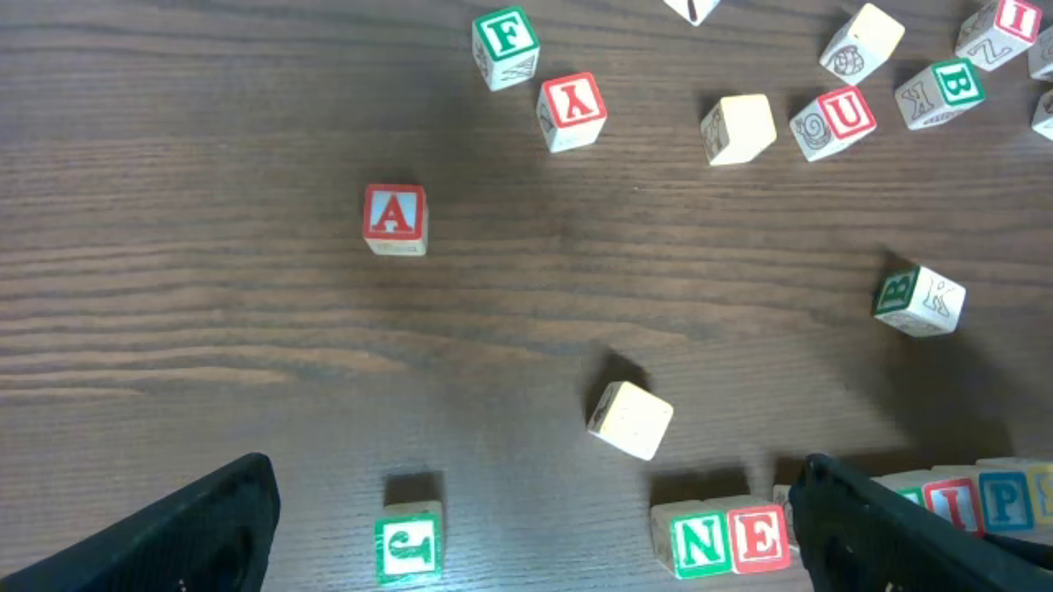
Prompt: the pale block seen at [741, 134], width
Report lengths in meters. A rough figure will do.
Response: Somewhere near 0.04 meters.

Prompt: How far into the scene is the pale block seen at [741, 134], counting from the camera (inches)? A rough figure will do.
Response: The pale block seen at [741, 134] sits about 12 inches away.

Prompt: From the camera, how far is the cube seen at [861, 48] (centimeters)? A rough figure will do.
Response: About 33 centimeters.

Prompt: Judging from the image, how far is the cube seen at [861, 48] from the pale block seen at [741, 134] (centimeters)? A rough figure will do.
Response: I get 11 centimeters.

